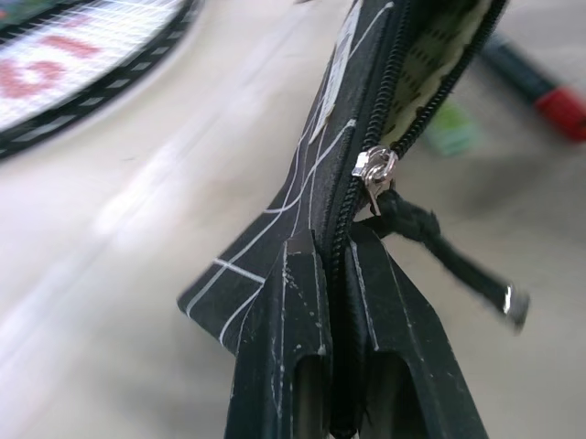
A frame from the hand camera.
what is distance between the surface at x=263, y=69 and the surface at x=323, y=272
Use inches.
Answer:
about 8.7 in
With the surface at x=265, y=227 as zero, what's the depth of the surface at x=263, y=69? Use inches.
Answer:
about 3.6 in
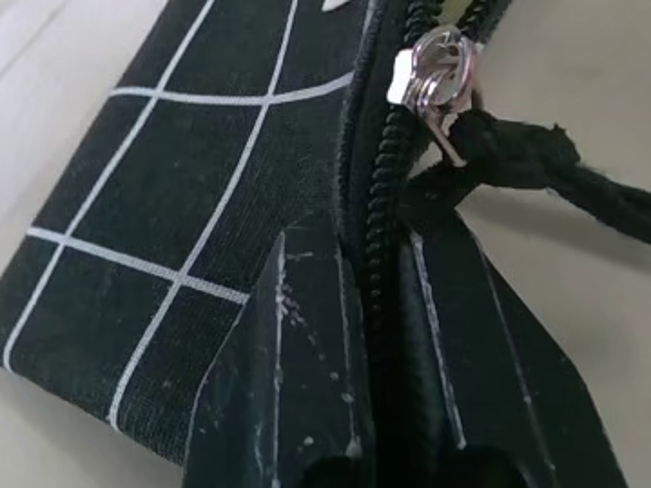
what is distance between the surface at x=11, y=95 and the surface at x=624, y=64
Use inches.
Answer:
about 5.9 in
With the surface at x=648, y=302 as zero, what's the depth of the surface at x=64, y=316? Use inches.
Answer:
about 1.2 in
